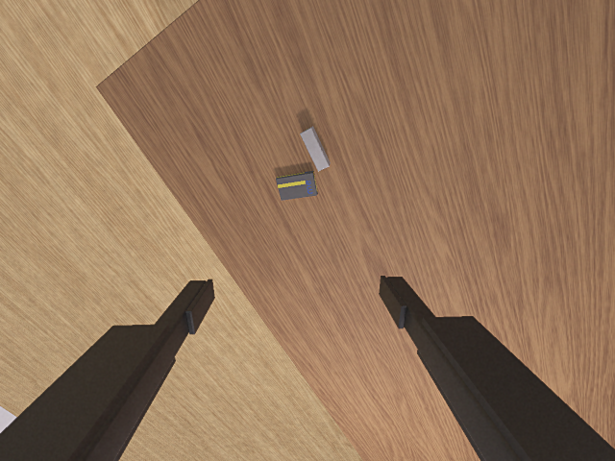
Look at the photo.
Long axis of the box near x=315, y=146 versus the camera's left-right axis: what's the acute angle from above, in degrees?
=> approx. 62°
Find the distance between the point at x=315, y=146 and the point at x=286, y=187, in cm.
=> approx. 8 centimeters
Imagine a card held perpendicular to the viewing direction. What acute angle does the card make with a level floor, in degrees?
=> approx. 29°
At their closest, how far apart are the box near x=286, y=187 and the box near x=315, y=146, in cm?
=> approx. 1 centimeter
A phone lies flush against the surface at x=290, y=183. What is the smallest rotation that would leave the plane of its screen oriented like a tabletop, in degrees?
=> approx. 0°
